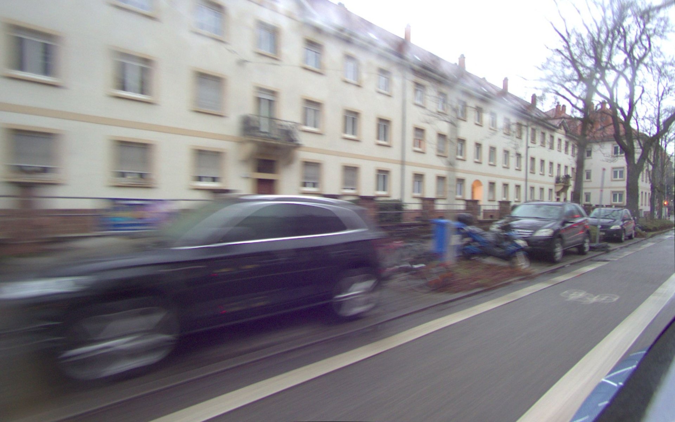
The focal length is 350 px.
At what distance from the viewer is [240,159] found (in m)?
15.2

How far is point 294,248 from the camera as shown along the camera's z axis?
13.5ft

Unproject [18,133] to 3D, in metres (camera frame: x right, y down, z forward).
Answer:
(-9.61, -2.17, 10.68)

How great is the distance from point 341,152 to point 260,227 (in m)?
15.3

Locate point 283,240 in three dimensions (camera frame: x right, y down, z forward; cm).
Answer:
(-59, 38, 416)

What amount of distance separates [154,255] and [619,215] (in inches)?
785

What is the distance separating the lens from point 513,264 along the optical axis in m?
9.02

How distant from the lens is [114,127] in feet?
39.9

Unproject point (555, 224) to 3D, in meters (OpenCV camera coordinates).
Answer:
(6.43, 0.48, 10.07)

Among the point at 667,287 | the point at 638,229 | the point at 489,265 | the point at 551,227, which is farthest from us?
the point at 638,229

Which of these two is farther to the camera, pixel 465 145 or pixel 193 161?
pixel 465 145

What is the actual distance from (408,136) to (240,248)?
67.2 feet

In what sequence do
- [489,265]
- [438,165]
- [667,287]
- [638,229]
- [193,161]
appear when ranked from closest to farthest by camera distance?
[667,287]
[489,265]
[193,161]
[638,229]
[438,165]

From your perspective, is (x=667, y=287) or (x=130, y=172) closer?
(x=667, y=287)

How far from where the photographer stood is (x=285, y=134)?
16273 millimetres

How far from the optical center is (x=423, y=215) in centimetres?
1446

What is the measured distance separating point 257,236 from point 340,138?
15484 mm

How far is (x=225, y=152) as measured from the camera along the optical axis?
14788mm

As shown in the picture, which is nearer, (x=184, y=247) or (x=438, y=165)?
(x=184, y=247)

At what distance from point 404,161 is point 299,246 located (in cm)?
1903

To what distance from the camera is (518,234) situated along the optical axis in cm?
1018

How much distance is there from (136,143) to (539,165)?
1487 inches

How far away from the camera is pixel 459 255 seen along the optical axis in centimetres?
981
